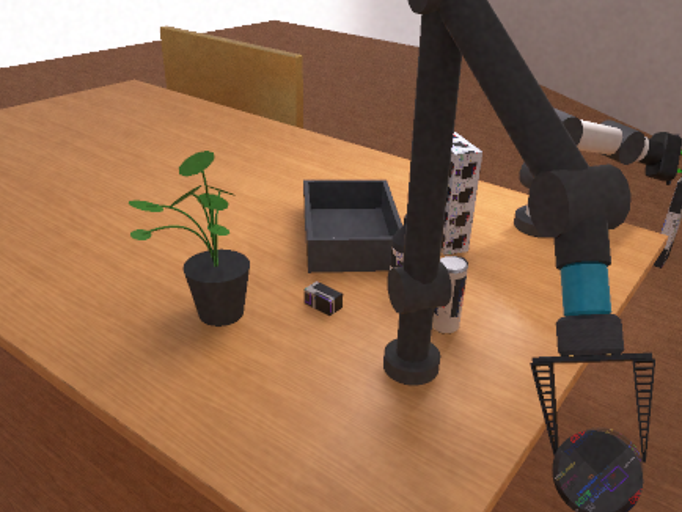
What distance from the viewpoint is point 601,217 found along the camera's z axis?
2.043 feet

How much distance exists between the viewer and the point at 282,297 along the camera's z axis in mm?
1203

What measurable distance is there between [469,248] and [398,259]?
266 mm

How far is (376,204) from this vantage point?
5.048ft

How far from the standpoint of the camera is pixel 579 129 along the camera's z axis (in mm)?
1323

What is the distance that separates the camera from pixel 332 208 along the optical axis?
153.4cm

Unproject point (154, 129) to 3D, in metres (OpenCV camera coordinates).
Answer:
(-0.583, -0.396, 2.006)

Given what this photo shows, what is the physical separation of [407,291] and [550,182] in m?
0.33

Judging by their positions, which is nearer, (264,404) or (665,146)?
(264,404)

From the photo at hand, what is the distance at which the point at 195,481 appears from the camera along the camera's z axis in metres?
0.84

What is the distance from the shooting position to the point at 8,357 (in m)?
2.00

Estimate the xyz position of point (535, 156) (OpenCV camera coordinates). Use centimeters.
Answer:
(20.4, -10.5, 65.3)

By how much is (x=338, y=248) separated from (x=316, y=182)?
11.47 inches

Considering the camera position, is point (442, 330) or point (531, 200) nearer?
point (531, 200)

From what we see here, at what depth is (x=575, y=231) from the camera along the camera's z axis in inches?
24.38

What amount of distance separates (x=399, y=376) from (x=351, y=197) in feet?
2.09
